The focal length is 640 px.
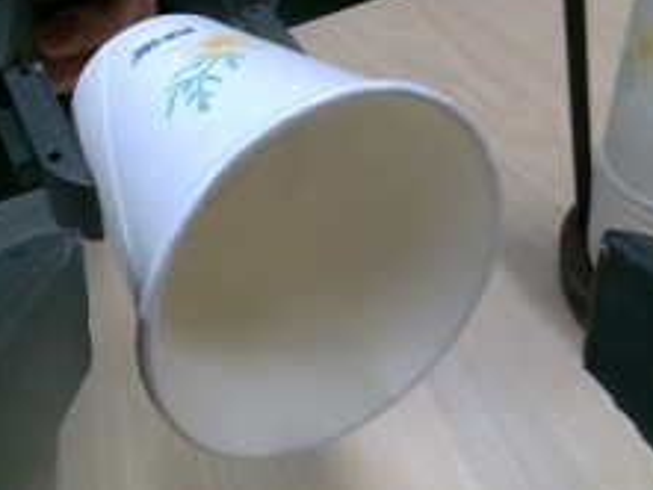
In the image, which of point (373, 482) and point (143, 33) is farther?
point (373, 482)

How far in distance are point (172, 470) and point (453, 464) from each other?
0.095 metres

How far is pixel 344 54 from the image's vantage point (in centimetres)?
43.2

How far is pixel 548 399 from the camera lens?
217mm

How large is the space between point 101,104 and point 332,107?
0.201 ft

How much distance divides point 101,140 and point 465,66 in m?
0.306

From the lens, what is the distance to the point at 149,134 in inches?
3.99

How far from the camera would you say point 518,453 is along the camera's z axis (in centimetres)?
20.6

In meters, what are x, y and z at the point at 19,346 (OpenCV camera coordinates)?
(-0.031, 0.010, 0.062)

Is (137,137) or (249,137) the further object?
(137,137)

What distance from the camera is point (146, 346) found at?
0.283ft

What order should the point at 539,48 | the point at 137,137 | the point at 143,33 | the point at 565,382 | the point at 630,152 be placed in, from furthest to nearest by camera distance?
the point at 539,48
the point at 565,382
the point at 630,152
the point at 143,33
the point at 137,137

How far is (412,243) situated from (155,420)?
0.160 meters

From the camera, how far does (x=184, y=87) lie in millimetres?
105

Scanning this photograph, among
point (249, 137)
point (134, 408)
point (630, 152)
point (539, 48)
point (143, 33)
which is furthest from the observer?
point (539, 48)

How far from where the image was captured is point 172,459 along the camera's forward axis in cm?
22.7

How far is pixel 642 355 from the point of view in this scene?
0.090 metres

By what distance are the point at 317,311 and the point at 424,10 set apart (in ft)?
1.262

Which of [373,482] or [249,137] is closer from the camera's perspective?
[249,137]

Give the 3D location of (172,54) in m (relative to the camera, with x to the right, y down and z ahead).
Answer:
(-0.029, -0.036, 0.119)

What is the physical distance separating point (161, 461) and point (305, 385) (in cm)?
13.0

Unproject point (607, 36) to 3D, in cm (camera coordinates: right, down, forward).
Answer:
(16.1, -12.1, 37.8)

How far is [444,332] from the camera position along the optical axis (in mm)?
126
